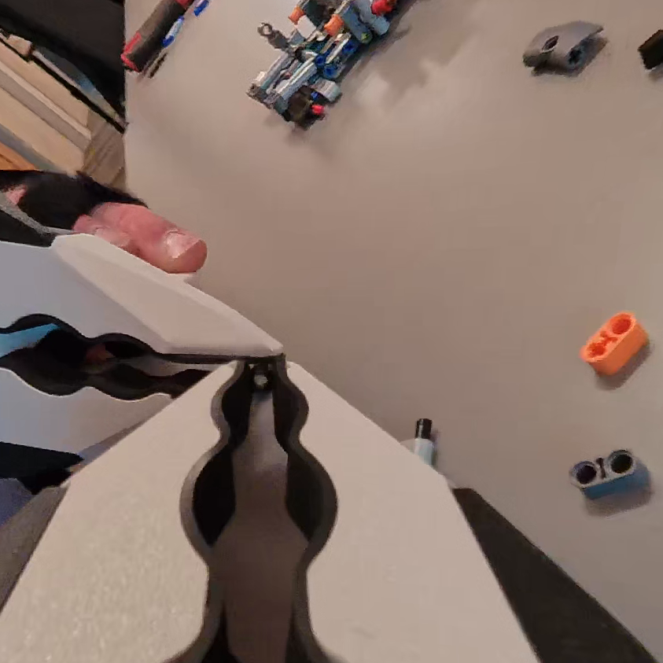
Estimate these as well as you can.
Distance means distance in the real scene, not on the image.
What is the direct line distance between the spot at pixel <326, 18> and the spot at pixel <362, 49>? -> Roughly 5.5cm.
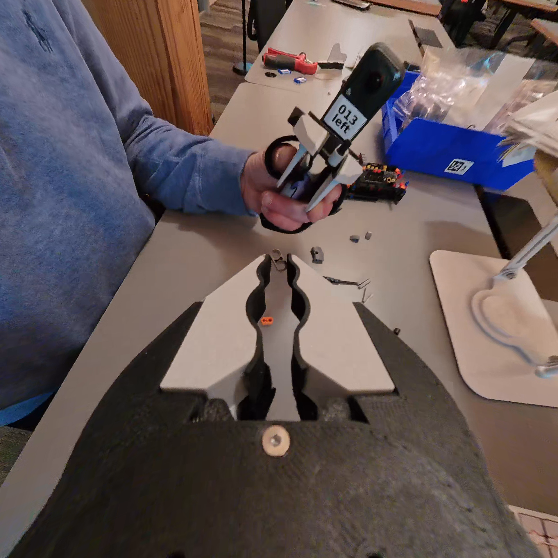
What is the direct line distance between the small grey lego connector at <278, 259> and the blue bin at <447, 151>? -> Roughly 41.4cm.
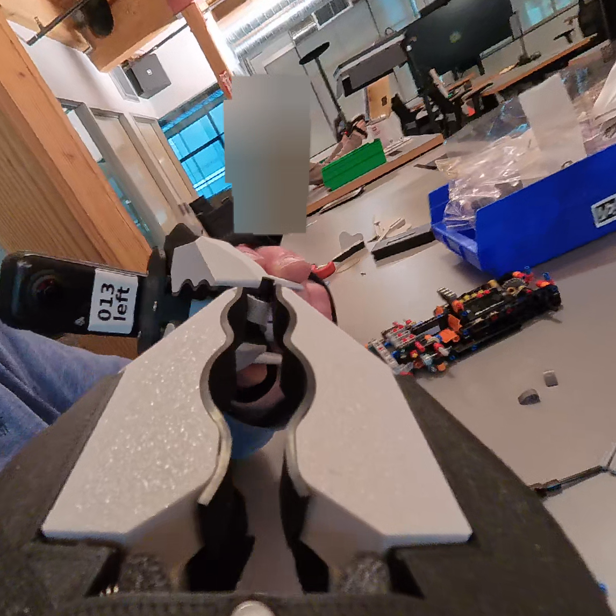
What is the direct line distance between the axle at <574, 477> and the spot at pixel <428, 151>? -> Roughly 183.8cm.
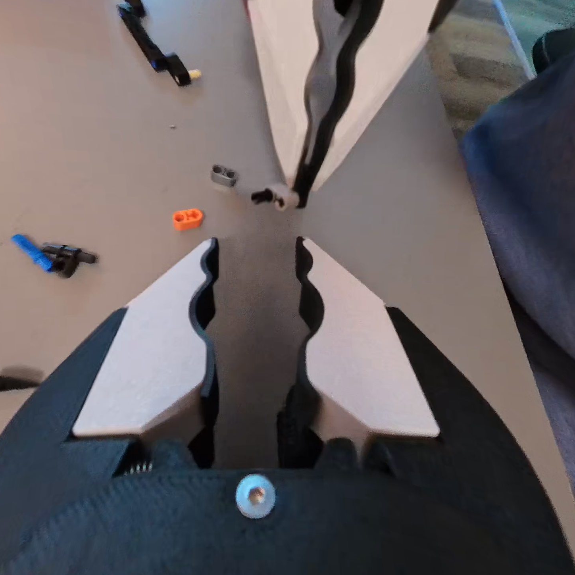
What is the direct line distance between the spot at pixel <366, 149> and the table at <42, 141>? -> Roughly 20.0cm.
